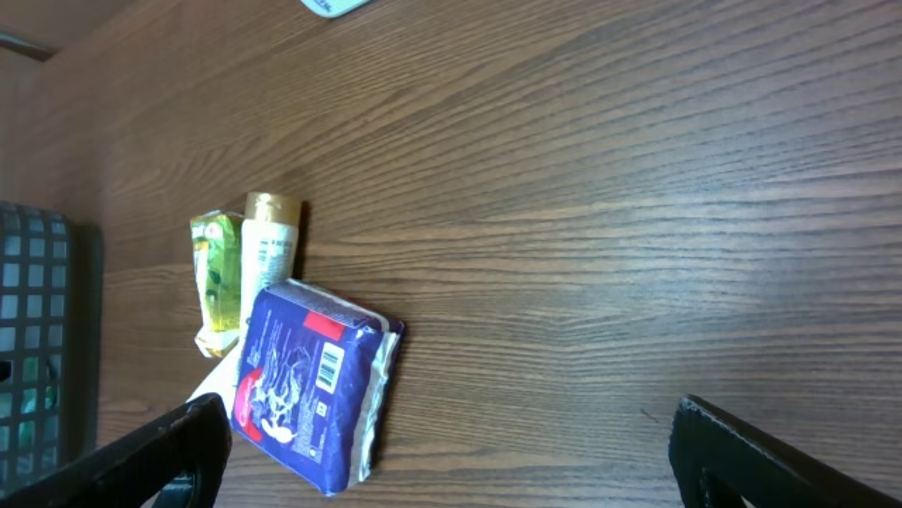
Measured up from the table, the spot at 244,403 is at 6 cm.
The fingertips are 22 cm off the table.
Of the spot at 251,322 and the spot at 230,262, the spot at 251,322 is higher.
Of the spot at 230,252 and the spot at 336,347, the spot at 230,252 is lower.
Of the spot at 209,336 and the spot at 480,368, the spot at 480,368 is lower.
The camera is 30 cm above the table.
